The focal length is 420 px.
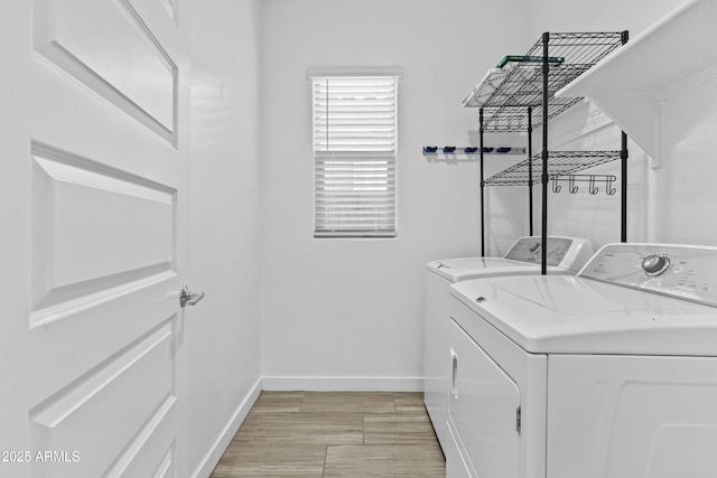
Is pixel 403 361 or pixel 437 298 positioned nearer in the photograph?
pixel 437 298

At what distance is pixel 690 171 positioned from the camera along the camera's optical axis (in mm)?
1359

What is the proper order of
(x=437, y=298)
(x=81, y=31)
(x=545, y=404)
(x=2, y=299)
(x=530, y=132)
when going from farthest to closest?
(x=530, y=132) → (x=437, y=298) → (x=545, y=404) → (x=81, y=31) → (x=2, y=299)

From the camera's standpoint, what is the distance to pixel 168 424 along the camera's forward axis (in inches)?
39.3

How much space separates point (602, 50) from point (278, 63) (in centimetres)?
185

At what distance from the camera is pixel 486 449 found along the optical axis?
107 cm

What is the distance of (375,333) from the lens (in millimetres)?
2725

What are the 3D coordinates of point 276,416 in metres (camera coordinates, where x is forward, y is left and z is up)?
(2.33, 0.46, -1.00)

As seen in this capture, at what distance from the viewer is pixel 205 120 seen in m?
1.74

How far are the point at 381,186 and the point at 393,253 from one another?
450 mm

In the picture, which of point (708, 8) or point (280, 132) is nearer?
point (708, 8)

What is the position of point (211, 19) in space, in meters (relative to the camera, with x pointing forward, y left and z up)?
(1.79, 0.63, 0.94)

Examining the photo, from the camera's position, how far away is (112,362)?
2.41ft

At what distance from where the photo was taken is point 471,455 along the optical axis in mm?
1241

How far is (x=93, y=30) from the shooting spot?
0.65m

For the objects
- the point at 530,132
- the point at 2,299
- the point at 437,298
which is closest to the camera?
the point at 2,299

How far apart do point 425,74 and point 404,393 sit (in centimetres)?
206

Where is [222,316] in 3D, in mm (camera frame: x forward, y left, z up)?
(1942, 637, -362)

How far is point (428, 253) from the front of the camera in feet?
8.89

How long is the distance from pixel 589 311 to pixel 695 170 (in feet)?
2.75

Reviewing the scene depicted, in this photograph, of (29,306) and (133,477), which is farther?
(133,477)

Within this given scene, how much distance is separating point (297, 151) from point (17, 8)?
2.24 metres

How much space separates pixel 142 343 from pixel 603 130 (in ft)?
6.40
